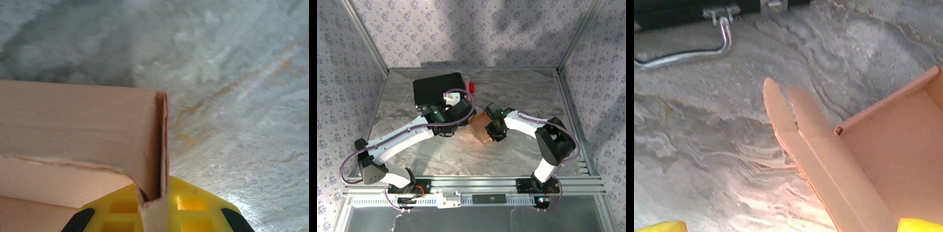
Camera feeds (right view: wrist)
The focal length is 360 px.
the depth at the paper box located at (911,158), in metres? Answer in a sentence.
The z-distance from the camera to the paper box located at (911,158) is 0.336 m.

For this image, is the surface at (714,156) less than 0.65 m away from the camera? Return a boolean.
true

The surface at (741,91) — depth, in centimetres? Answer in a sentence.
Measured from the camera, the surface at (741,91) is 34.8 cm away.

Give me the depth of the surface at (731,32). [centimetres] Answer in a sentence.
The range from the camera to the surface at (731,32) is 36.3 cm.

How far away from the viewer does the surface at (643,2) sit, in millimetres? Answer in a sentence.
Along the camera's viewing axis, the surface at (643,2) is 305 mm out.

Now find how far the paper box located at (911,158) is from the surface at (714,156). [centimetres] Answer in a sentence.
As the crow flies, the surface at (714,156) to the paper box located at (911,158) is 18.3 cm.

